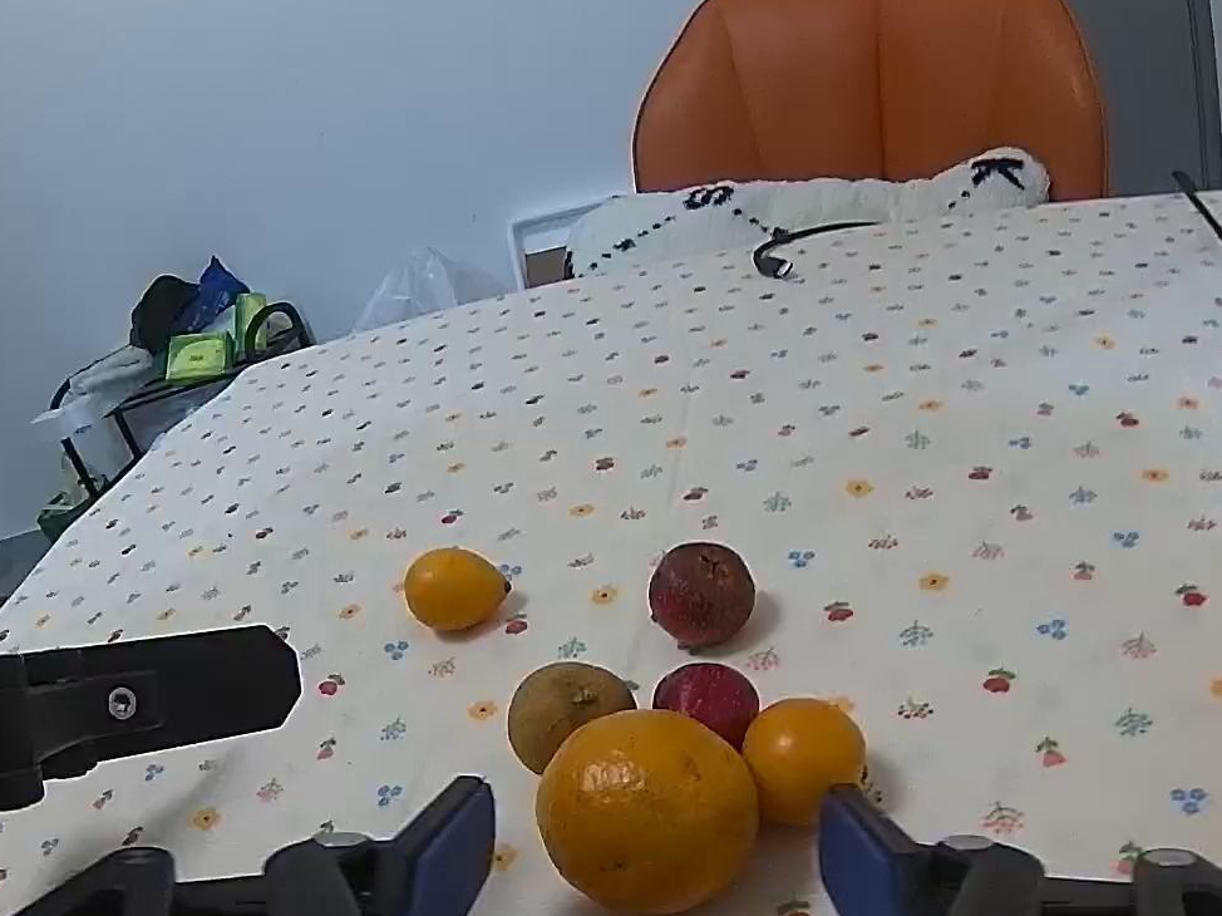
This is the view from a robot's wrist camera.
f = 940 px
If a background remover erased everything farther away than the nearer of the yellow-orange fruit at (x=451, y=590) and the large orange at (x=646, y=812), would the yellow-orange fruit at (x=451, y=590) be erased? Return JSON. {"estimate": "yes"}
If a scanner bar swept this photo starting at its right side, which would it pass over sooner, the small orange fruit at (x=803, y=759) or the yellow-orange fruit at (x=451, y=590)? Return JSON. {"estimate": "the small orange fruit"}
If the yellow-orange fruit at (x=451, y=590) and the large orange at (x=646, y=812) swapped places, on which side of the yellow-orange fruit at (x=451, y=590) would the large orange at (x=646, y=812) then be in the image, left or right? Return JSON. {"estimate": "left"}
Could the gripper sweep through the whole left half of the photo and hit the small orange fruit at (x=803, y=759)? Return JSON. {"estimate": "no"}
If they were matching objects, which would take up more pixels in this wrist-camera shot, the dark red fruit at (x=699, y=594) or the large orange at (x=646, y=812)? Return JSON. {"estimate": "the large orange"}
